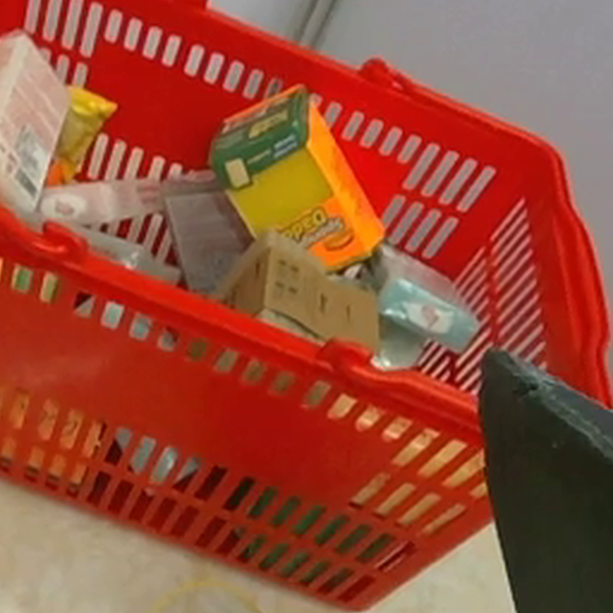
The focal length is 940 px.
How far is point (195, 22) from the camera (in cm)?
67.6
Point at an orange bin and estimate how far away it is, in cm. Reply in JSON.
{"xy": [99, 386], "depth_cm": 50.8}
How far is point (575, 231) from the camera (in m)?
0.606
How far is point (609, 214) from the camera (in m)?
0.855
